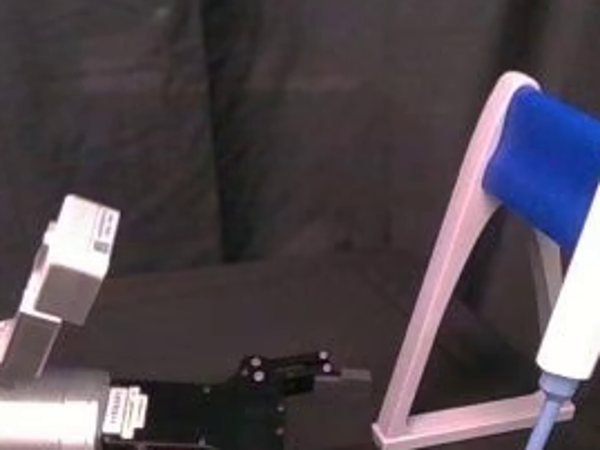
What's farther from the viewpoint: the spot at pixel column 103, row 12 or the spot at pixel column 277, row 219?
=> It's the spot at pixel column 277, row 219.
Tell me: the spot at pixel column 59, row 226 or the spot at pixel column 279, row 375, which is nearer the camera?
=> That's the spot at pixel column 59, row 226.
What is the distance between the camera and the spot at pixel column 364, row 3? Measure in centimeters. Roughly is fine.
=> Around 87 centimetres.
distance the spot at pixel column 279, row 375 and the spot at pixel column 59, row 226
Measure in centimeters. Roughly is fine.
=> 18 centimetres
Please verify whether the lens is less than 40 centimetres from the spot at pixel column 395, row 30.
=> No
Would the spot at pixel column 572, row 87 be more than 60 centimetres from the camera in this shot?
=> Yes
